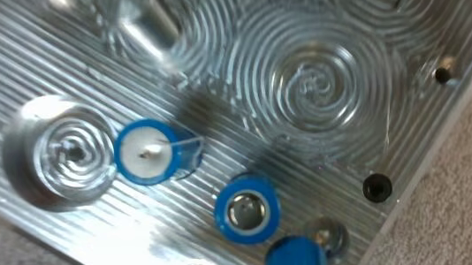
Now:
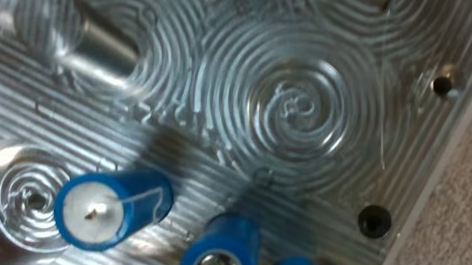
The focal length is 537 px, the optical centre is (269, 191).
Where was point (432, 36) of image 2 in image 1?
[436, 30]
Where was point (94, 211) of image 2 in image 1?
[147, 151]
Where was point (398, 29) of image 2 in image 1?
[406, 24]
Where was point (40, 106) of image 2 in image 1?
[90, 68]
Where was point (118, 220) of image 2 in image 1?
[166, 160]
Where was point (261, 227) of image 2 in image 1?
[277, 187]
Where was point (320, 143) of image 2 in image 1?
[333, 117]
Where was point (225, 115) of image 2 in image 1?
[253, 87]
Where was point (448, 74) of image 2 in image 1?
[448, 66]
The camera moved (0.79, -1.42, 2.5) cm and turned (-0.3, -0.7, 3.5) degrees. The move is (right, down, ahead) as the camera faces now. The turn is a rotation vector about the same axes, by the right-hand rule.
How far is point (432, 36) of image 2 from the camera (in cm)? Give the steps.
Match in image 1: (436, 30)
Lens distortion: small
Without the rotation = (436, 30) rotated by (0.3, 0.7, -3.5) degrees = (433, 16)
Shift in y = 16 − 36 = -20 px
Pixels from centre = 16 − 191 = -175 px
Depth = (focal length × move down − pixels from centre × move ahead) / shift = (537 × (-1.42) − (-175) × 2.5) / (-20) = (-762.54 − (-437.5)) / (-20) = -325.04 / (-20) = 16.3 cm
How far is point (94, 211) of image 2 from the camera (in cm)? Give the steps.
Match in image 1: (147, 151)
Lens distortion: small
Without the rotation = (147, 151) rotated by (0.3, 0.7, -3.5) degrees = (152, 156)
Shift in x = 152 − 94 = 58 px
Pixels from centre = 152 − 269 = -117 px
Depth = (focal length × move right − pixels from centre × move ahead) / shift = (537 × 0.79 − (-117) × 2.5) / 58 = (424.23 − (-292.5)) / 58 = 716.73 / 58 = 12.4 cm
